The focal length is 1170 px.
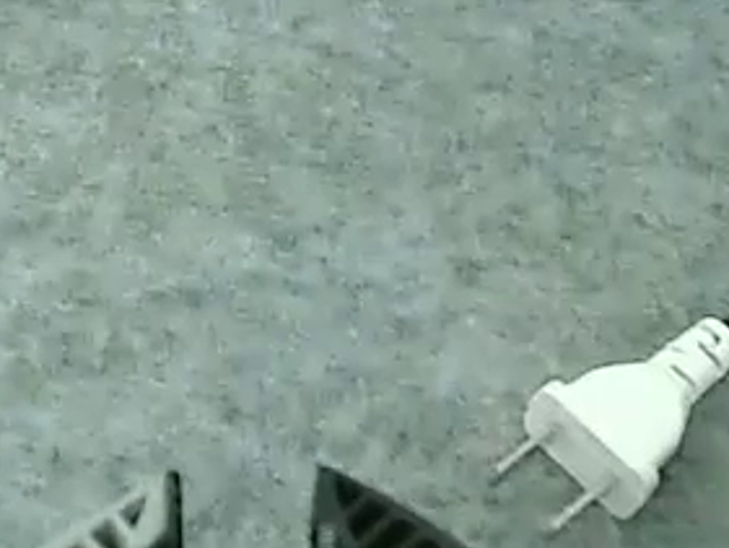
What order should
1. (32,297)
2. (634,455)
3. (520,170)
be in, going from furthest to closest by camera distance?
(520,170) > (32,297) > (634,455)

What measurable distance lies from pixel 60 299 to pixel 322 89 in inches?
2.84

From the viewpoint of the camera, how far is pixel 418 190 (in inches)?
9.19

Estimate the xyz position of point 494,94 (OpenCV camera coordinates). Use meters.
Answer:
(0.027, -0.038, 0.249)

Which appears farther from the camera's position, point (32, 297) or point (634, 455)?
point (32, 297)

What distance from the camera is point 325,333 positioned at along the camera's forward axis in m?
0.213

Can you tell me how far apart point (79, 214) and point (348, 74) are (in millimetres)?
65

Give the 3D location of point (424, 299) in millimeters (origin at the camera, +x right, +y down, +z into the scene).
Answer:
(11, 5, 219)

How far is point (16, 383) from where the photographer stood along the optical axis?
0.202 meters

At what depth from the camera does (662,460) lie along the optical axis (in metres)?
0.193

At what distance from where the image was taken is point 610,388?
196 millimetres

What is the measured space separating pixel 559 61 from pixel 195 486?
0.407 feet

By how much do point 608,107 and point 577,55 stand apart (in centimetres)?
1.5

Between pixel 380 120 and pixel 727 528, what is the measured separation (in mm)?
103

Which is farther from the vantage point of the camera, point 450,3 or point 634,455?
point 450,3

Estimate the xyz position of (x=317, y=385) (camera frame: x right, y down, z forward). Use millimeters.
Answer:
(-8, 20, 207)

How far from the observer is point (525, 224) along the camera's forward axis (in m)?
0.231

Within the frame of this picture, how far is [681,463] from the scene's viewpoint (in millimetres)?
205

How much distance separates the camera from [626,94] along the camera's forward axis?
0.830 feet

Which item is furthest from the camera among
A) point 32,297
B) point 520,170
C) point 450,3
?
point 450,3

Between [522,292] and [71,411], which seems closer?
[71,411]

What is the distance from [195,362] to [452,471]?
4.9 cm

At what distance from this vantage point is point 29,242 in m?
0.219
